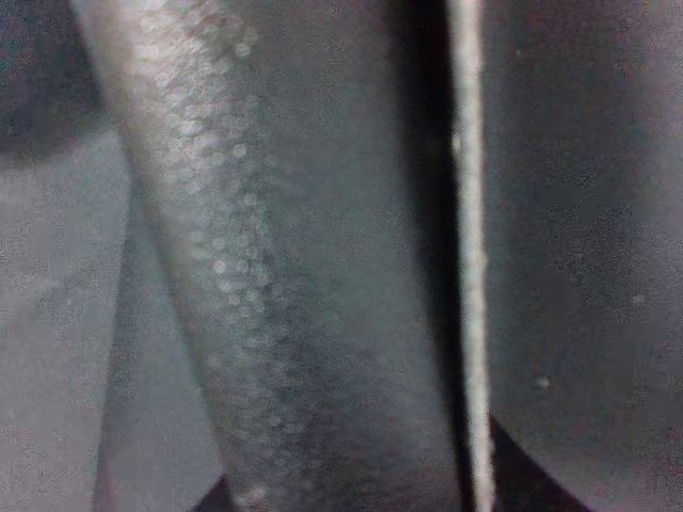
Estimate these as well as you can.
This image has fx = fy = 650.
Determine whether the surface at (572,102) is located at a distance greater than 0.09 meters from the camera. Yes.
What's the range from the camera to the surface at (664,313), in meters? 0.227 meters.
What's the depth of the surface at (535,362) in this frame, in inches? 9.2 inches.
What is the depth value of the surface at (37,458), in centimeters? 25.7 centimeters.
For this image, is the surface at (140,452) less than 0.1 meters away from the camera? No.
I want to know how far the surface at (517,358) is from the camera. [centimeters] 23.4 centimeters.
